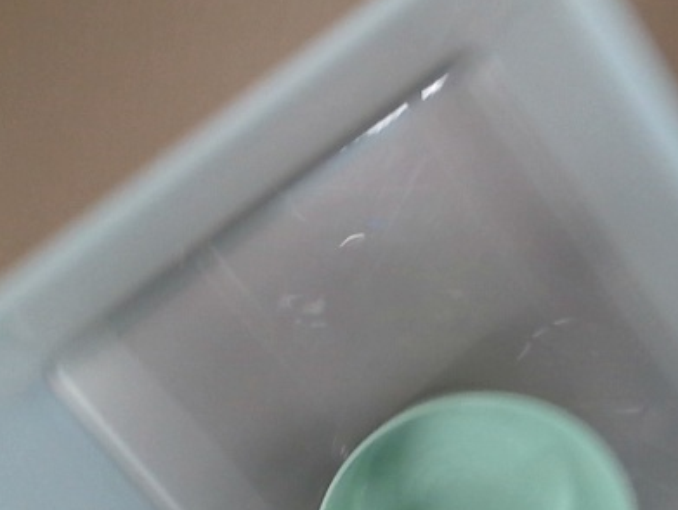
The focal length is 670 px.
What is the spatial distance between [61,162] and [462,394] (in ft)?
0.609

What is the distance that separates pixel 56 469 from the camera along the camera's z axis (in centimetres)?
26.6

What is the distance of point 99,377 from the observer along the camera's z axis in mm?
288

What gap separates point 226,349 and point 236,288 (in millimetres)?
26

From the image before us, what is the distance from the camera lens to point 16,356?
0.277 meters

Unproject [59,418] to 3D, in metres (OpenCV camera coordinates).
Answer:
(-0.112, 0.067, 0.283)

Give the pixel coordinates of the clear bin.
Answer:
(677, 278)

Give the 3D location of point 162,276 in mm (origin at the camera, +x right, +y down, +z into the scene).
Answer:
(-70, 9, 282)

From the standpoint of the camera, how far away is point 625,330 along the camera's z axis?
27.0 centimetres

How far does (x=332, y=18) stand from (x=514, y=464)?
0.196 meters

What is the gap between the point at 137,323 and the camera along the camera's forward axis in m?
0.285

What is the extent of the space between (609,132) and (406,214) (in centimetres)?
8.4

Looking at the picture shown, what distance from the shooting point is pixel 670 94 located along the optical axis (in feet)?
0.847

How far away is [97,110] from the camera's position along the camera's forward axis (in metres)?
0.277

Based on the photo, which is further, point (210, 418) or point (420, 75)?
point (210, 418)

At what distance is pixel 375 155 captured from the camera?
27.1 centimetres

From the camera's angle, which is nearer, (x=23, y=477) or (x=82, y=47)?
(x=23, y=477)
